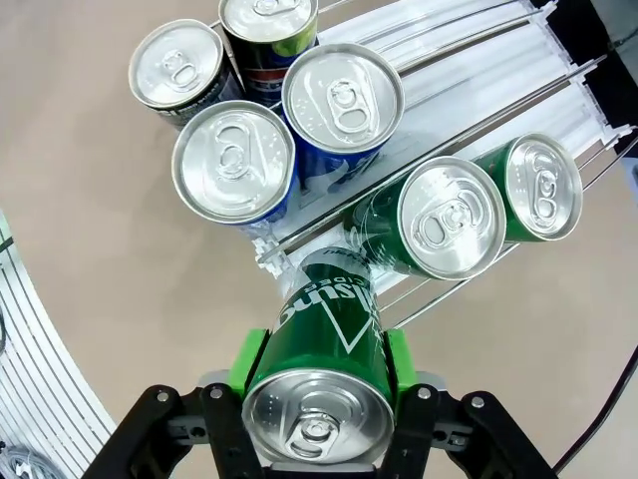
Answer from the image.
Operator: Give the depth of pixel 445,284 relative to the camera. Report lengths in cm.
Robot: ~28.8 centimeters
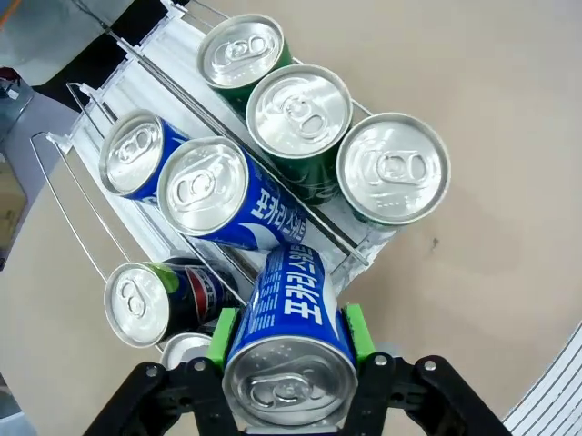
Operator: Give the depth of pixel 108,272 relative to the camera. Report lengths in cm.
Robot: ~32.5 centimeters
